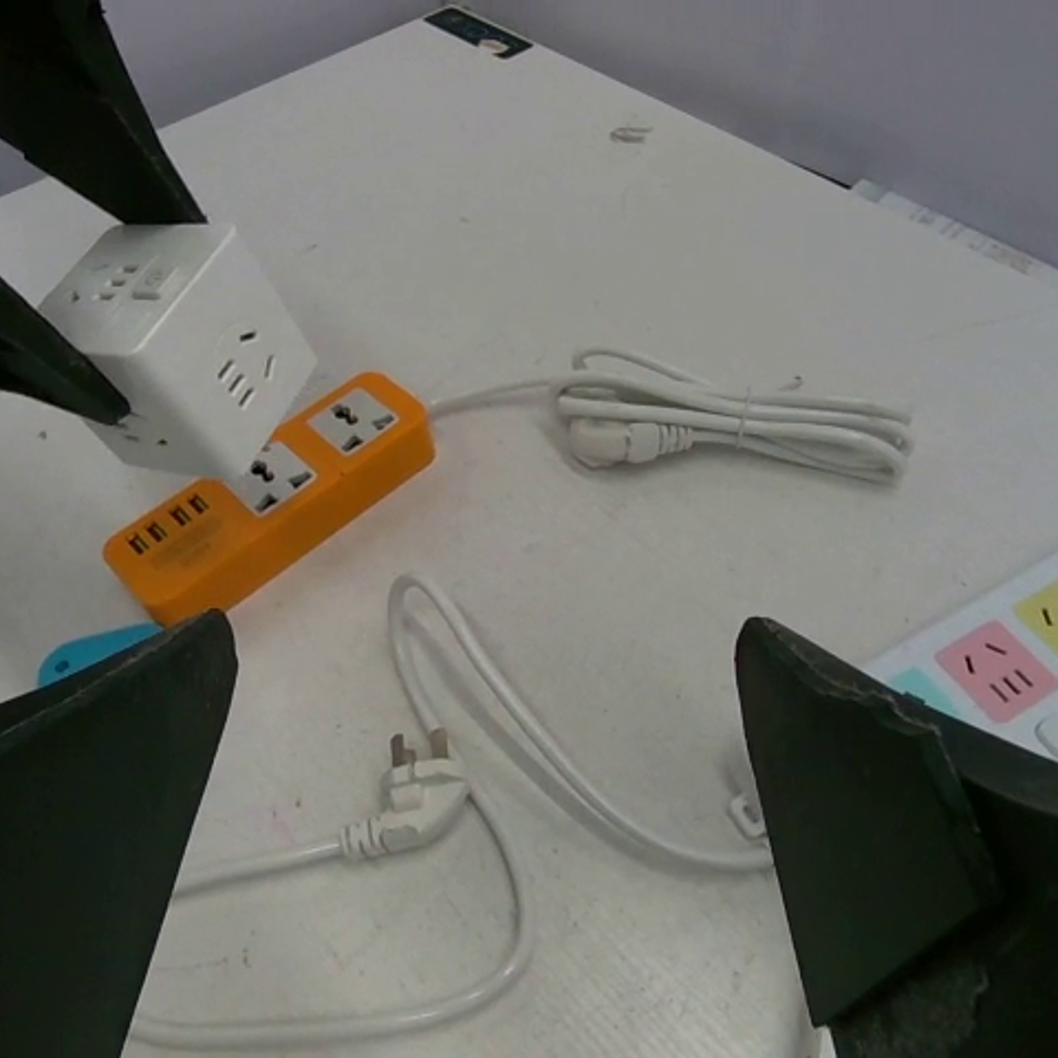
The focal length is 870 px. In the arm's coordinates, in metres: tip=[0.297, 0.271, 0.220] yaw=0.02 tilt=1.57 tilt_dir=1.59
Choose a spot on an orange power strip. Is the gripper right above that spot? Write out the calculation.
Orange power strip: at (217, 541)
Where the gripper would land: (525, 943)
Gap right in the picture ≈ -0.134 m
Gap up in the picture ≈ 0.159 m
Picture right, in the arm's axes = (cos(yaw), sin(yaw)) = (cos(0.02), sin(0.02)) = (1.000, 0.020)
Picture up, in the arm's axes = (-sin(yaw), cos(yaw)) = (-0.020, 1.000)
Move = gap right · picture right + gap up · picture up = -0.134 · (1.000, 0.020) + 0.159 · (-0.020, 1.000) = (-0.137, 0.156) m
New position = tip + move = (0.297, 0.271) + (-0.137, 0.156) = (0.160, 0.427) m
Length of the move = √((-0.137)² + 0.156²) = 0.208 m
Lined up (within 0.02 m)? 0.208 ≥ 0.02, so no
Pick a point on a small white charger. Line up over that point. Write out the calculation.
Small white charger: at (168, 307)
Where the gripper would land: (525, 943)
Gap right in the picture ≈ -0.097 m
Gap up in the picture ≈ 0.130 m
Picture right, in the arm's axes = (cos(yaw), sin(yaw)) = (cos(0.02), sin(0.02)) = (1.000, 0.020)
Picture up, in the arm's axes = (-sin(yaw), cos(yaw)) = (-0.020, 1.000)
Move = gap right · picture right + gap up · picture up = -0.097 · (1.000, 0.020) + 0.130 · (-0.020, 1.000) = (-0.100, 0.128) m
New position = tip + move = (0.297, 0.271) + (-0.100, 0.128) = (0.197, 0.399) m
Length of the move = √((-0.100)² + 0.128²) = 0.162 m
Lined up to begin with (within 0.02 m)? 0.162 ≥ 0.02, so no
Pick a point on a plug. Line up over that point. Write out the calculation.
Plug: at (426, 792)
Where the gripper would land: (525, 943)
Gap right in the picture ≈ -0.035 m
Gap up in the picture ≈ 0.048 m
Picture right, in the arm's axes = (cos(yaw), sin(yaw)) = (cos(0.02), sin(0.02)) = (1.000, 0.020)
Picture up, in the arm's axes = (-sin(yaw), cos(yaw)) = (-0.020, 1.000)
Move = gap right · picture right + gap up · picture up = -0.035 · (1.000, 0.020) + 0.048 · (-0.020, 1.000) = (-0.036, 0.047) m
New position = tip + move = (0.297, 0.271) + (-0.036, 0.047) = (0.261, 0.318) m
Length of the move = √((-0.036)² + 0.047²) = 0.059 m
Lined up to begin with (within 0.02 m)? 0.059 ≥ 0.02, so no
